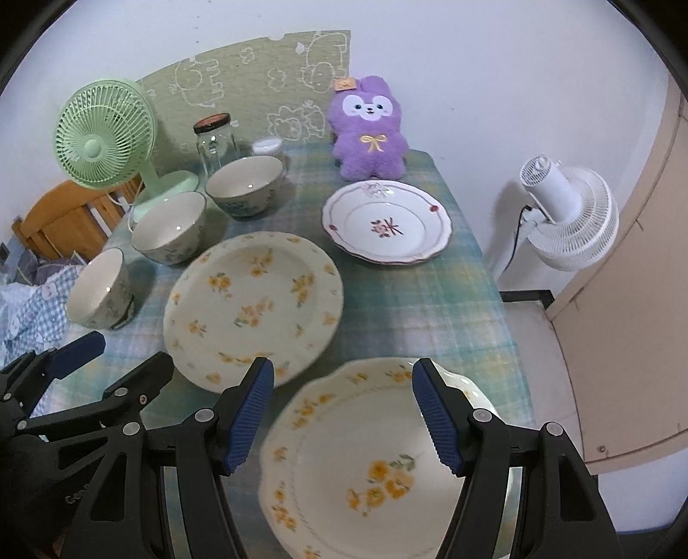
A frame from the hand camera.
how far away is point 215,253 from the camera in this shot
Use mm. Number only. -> 307
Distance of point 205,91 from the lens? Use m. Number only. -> 0.380
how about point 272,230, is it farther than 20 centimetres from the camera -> yep
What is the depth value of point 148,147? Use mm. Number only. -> 300
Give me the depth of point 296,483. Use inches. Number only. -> 7.0
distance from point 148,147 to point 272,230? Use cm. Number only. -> 27.4
